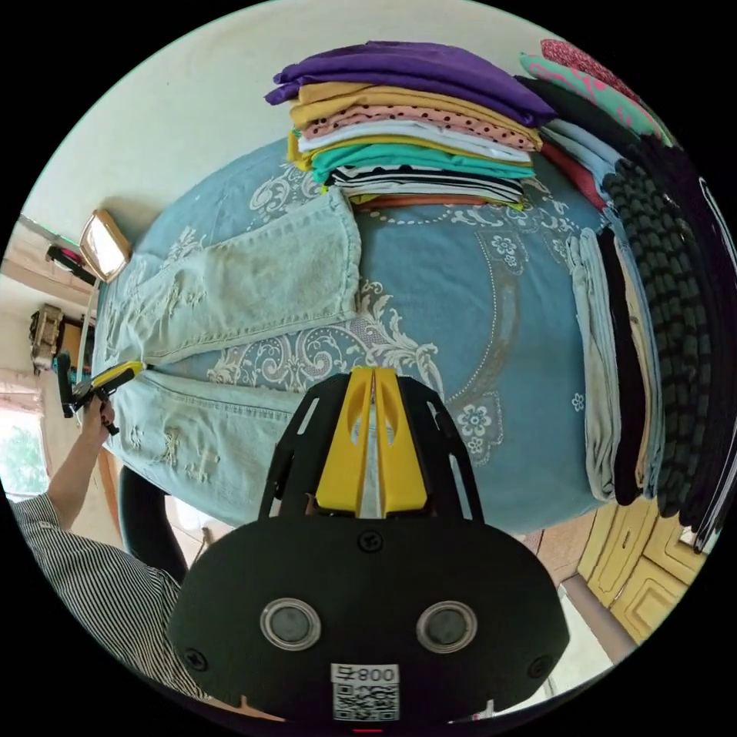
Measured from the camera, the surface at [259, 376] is 11.3 inches away.
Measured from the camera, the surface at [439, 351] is 9.6 inches away.
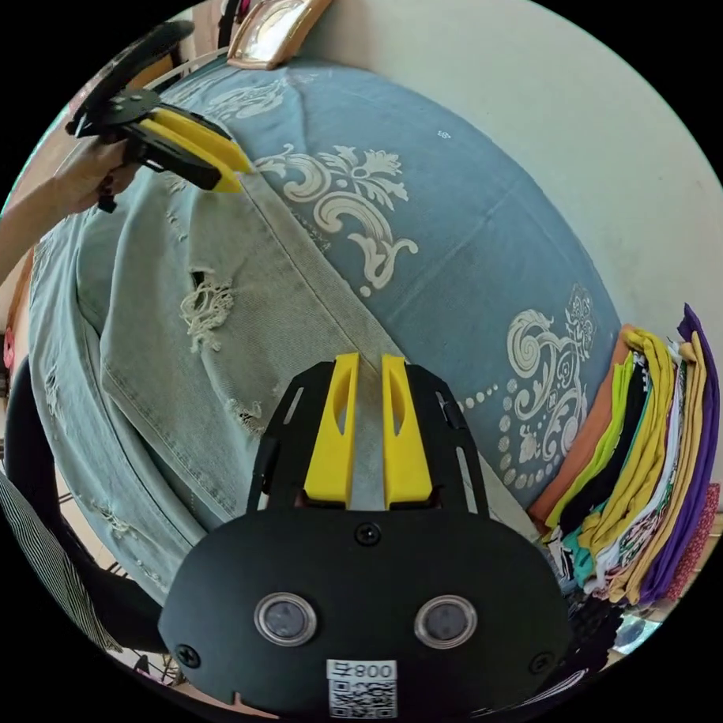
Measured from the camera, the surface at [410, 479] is 2.5 inches away.
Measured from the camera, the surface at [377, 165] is 8.3 inches away.
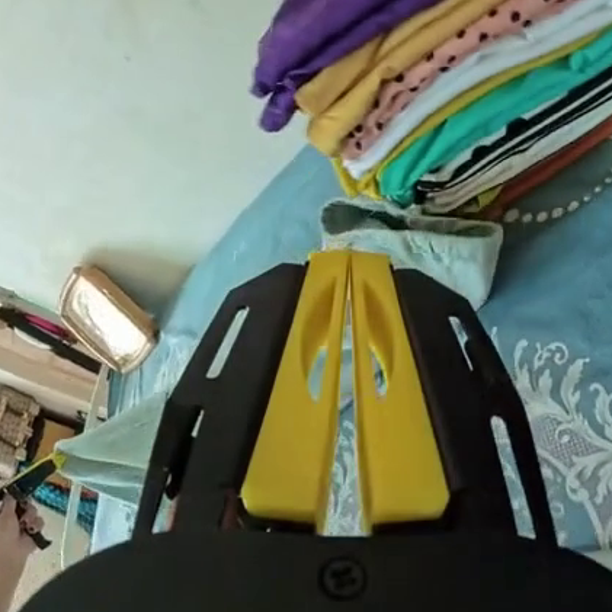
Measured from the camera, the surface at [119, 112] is 30.3 inches away.
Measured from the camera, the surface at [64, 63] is 26.4 inches away.
